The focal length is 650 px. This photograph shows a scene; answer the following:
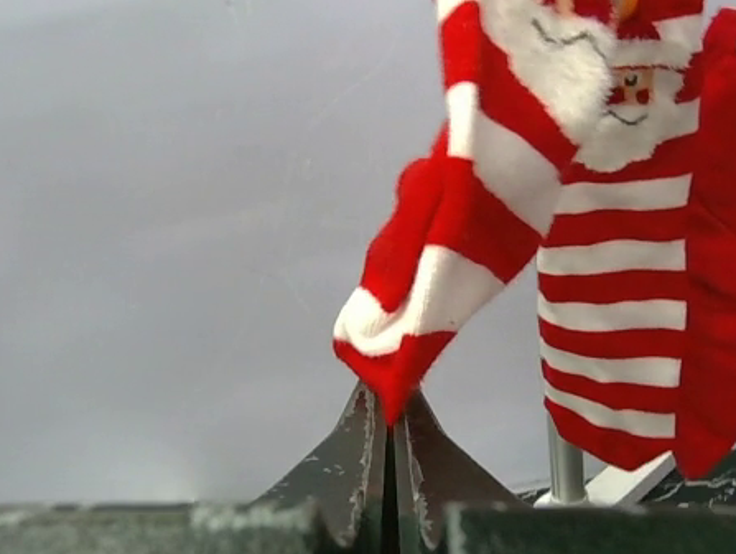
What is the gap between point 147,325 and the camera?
1.775ft

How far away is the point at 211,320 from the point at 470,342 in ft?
0.72

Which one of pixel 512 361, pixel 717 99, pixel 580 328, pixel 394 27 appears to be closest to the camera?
pixel 717 99

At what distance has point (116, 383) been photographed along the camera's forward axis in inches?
21.92

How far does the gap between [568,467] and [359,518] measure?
1.325 ft

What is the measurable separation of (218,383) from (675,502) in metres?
0.39

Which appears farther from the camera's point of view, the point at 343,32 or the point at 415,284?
the point at 343,32

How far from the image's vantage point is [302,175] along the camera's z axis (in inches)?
19.91

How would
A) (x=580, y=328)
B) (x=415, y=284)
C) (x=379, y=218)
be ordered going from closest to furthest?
(x=415, y=284)
(x=580, y=328)
(x=379, y=218)

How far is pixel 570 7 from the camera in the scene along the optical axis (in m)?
0.13

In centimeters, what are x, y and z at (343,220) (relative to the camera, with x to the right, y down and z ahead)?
(-1.9, -4.5, 51.7)

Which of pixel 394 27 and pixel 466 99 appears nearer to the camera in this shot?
pixel 466 99

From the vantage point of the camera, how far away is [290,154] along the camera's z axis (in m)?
0.50

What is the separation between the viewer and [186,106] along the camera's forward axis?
19.25 inches

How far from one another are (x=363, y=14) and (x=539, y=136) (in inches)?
15.17

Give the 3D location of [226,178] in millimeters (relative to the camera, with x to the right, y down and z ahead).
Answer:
(-108, -75, 505)

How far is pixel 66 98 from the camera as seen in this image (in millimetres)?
487

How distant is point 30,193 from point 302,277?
21.6cm

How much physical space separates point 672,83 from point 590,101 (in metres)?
0.14

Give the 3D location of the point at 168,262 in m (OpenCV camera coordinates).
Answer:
(-0.159, -0.011, 0.525)

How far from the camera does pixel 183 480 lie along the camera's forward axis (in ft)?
1.93

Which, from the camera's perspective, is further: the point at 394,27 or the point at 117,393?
the point at 117,393

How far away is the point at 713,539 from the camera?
0.100 feet
